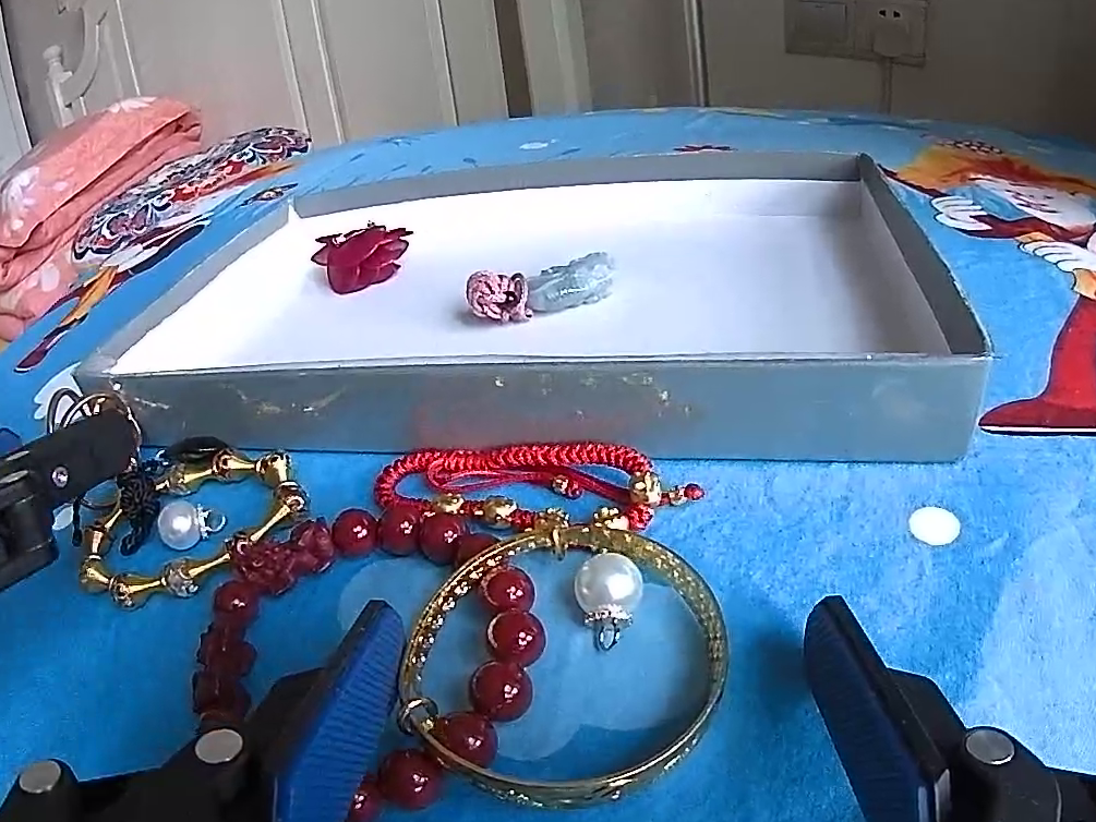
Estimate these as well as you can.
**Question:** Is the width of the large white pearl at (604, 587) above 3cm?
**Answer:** no

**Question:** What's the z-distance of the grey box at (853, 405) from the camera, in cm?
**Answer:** 15.1cm

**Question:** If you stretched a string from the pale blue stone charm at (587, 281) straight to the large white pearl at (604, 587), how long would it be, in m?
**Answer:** 0.133m

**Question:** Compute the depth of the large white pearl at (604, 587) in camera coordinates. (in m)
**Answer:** 0.132m

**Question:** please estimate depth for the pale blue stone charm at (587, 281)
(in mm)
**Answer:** 233mm

